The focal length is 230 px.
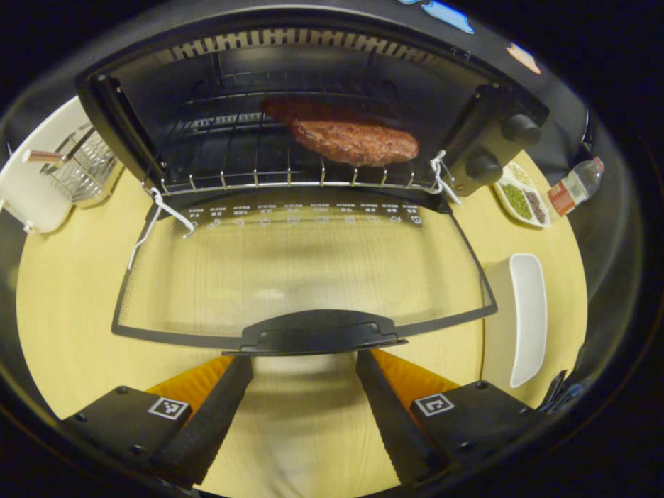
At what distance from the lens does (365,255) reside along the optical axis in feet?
0.620

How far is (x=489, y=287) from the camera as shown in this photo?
19.2 centimetres

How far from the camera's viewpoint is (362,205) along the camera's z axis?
208 mm

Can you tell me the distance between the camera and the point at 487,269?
200 millimetres

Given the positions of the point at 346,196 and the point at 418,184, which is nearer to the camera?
the point at 418,184

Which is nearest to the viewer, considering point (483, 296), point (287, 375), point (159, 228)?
point (287, 375)

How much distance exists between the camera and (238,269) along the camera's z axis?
0.167 metres

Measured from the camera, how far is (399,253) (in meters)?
0.195

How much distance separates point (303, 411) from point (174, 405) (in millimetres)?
112

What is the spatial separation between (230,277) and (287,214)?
78 millimetres

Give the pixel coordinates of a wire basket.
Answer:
(81, 169)

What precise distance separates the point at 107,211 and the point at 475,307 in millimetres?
422

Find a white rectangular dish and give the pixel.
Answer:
(521, 318)

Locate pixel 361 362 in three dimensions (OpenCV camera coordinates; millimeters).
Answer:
(23, 90, 140)

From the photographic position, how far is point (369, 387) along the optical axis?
0.113 metres

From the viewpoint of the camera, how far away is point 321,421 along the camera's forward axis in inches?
5.08

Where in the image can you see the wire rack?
[241,172]

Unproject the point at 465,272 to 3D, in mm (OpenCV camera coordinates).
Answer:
(136, 26, 200)

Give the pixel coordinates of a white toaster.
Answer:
[30,191]

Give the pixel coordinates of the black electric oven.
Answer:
(486, 144)

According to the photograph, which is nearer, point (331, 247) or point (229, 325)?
point (229, 325)

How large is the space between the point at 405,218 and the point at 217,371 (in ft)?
0.683

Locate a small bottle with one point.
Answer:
(574,186)
